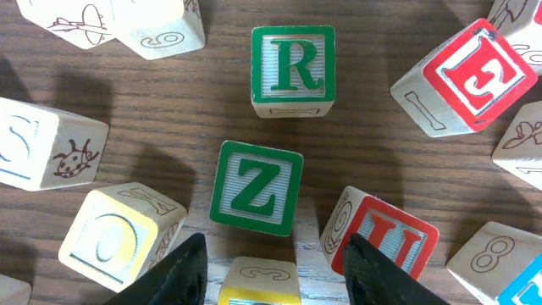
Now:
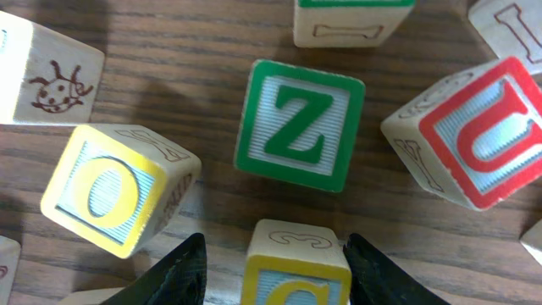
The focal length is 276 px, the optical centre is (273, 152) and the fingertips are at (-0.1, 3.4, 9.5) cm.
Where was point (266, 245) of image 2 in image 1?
[237, 279]
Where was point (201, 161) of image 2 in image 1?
[186, 209]
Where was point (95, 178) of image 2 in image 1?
[102, 231]
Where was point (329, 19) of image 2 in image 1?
[278, 106]
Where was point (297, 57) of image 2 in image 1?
[261, 125]
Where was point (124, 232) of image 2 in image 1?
[124, 273]
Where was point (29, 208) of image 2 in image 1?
[41, 254]
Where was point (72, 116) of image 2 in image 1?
[82, 177]
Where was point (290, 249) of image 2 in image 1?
[255, 282]
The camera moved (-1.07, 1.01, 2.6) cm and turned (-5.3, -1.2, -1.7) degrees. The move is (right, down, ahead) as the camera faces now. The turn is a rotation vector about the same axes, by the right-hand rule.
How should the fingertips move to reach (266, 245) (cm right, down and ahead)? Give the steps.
In image 1: (237, 279)
Lens distortion: small
Without the rotation = (237, 279) rotated by (5.3, 1.2, 1.7) degrees = (241, 248)
Parallax in x = 241 - 266 = -25 px
Pixels from centre = 241 - 273 = -32 px
Depth = (focal length * move right - pixels from centre * move ahead) / parallax = (276 * (-1.07) - (-32) * 2.6) / (-25) = (-295.32 - (-83.2)) / (-25) = -212.12 / (-25) = 8.5 cm
Right of the camera = (x - centre x) * depth / focal length = (266 - 273) * 8.5 / 276 = -0.2 cm
Down from the camera = (y - centre y) * depth / focal length = (245 - 152) * 8.5 / 276 = 2.9 cm
Offset = (right, down, depth) - fingertips = (-0.2, 2.9, 8.5) - (-0.1, 3.4, 9.5) = (-0.1, -0.5, -1.0) cm
If I closed now, would that point be between the fingertips? yes
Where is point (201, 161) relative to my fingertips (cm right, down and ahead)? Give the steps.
In image 1: (186, 209)
Lens distortion: small
Without the rotation = (186, 209) rotated by (5.3, 1.2, 1.7) degrees = (192, 180)
Parallax in y = 180 - 161 = 19 px
Pixels from centre = 180 - 152 = 28 px
Depth = (focal length * move down - pixels from centre * move ahead) / parallax = (276 * 1.01 - 28 * 2.6) / 19 = (278.76 - 72.8) / 19 = 205.96 / 19 = 10.8 cm
Right of the camera = (x - centre x) * depth / focal length = (201 - 273) * 10.8 / 276 = -2.8 cm
Down from the camera = (y - centre y) * depth / focal length = (161 - 152) * 10.8 / 276 = 0.4 cm
Offset = (right, down, depth) - fingertips = (-2.8, 0.4, 10.8) - (-0.1, 3.4, 9.5) = (-2.7, -3.0, 1.3) cm
If I closed now, would that point be between the fingertips? no
